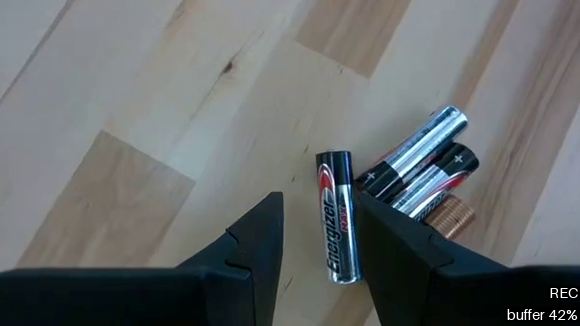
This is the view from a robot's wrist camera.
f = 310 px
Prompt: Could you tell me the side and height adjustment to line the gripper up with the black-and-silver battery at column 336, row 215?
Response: Approximately 0.008 metres to the right and 0.005 metres down.

